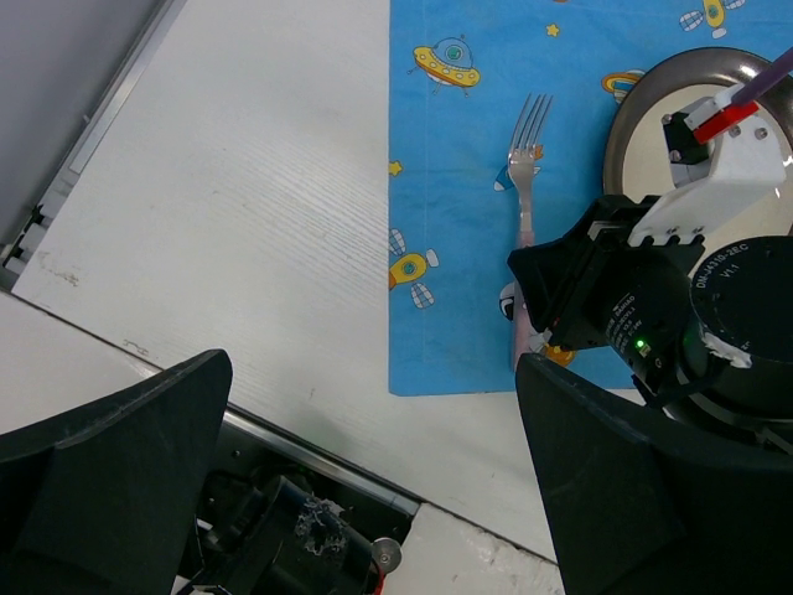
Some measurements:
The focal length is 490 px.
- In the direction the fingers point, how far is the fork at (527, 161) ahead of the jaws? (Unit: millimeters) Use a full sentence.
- Measured along the approach axis, the fingertips are short of the fork at (527, 161) by 263mm.
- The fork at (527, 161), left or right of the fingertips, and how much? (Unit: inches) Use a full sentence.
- Measured left/right from the fingertips, the fork at (527, 161) sits 4.6in to the right.
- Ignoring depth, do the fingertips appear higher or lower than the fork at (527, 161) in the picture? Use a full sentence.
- In the picture, the fingertips appear lower than the fork at (527, 161).
